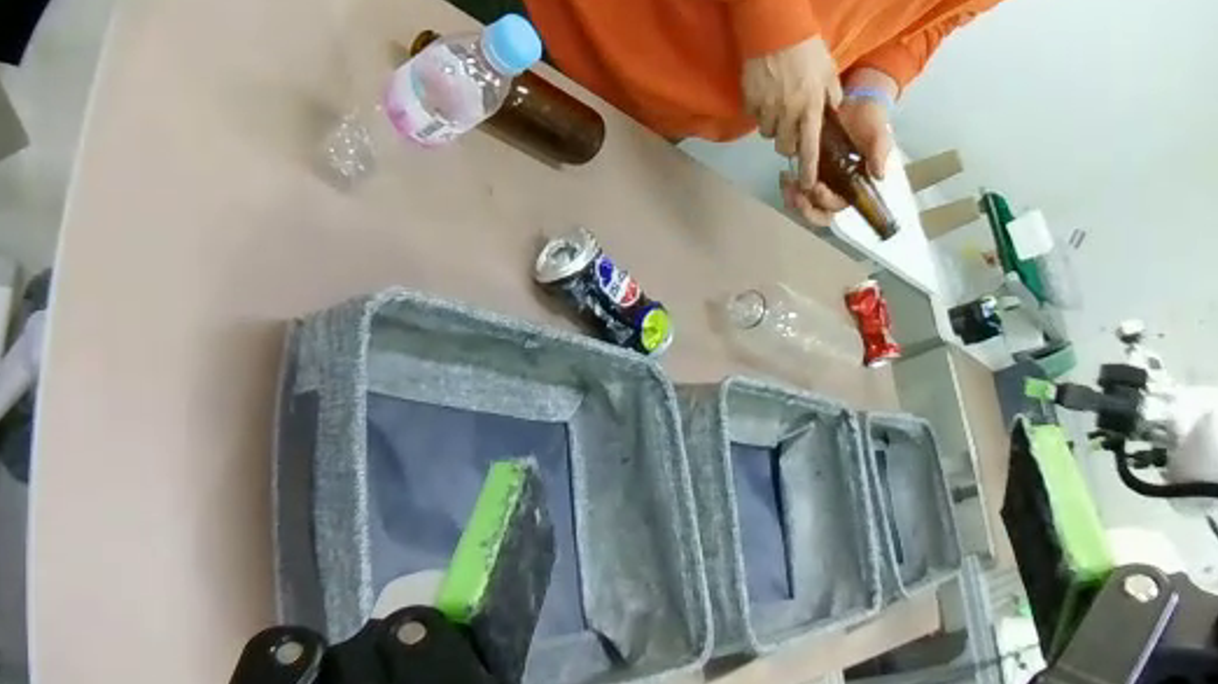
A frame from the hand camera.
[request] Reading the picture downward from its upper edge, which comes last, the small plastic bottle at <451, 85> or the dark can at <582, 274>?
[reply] The dark can.
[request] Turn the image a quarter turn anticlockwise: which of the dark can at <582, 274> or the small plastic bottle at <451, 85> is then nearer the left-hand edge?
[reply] The small plastic bottle.
